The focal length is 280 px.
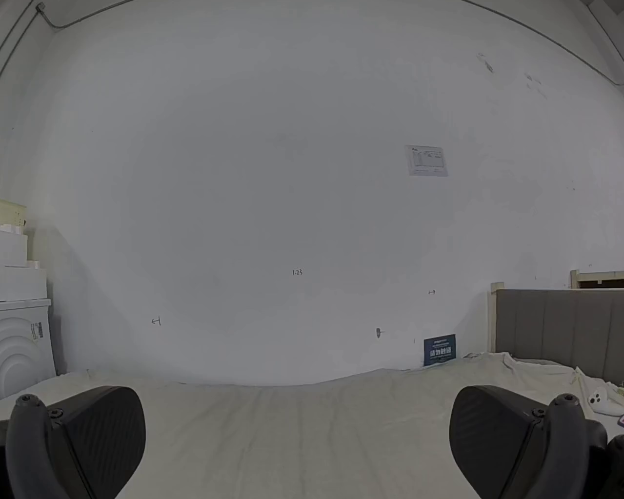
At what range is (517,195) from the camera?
1308mm

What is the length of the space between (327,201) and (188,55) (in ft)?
3.827

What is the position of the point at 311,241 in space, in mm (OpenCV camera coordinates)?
(-2, -35, 1174)

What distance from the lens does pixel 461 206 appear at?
4.138ft

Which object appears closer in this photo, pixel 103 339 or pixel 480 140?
pixel 103 339

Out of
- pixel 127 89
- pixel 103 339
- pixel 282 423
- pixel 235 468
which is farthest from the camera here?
pixel 127 89

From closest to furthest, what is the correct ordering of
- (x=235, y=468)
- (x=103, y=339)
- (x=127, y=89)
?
(x=235, y=468)
(x=103, y=339)
(x=127, y=89)

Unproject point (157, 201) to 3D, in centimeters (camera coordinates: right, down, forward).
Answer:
(-70.9, -22.3, 113.0)

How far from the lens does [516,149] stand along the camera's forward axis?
1.349 meters

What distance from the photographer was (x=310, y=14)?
1314 millimetres

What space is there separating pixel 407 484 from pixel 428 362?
0.833 meters

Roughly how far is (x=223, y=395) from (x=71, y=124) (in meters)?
1.716

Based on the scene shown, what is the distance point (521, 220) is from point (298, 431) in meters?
1.542

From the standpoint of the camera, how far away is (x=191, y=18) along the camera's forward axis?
4.047 ft

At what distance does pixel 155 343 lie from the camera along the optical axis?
1064mm

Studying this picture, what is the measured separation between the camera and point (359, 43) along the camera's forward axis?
131.9cm

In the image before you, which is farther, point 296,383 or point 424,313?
point 424,313

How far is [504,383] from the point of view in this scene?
2.397 feet

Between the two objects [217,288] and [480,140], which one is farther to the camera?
[480,140]

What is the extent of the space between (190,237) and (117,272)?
1.365ft

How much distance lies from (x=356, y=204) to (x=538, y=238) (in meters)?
1.164

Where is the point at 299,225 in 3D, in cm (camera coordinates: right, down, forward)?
(-5.4, -10.2, 117.6)

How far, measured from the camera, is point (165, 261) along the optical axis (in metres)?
1.109
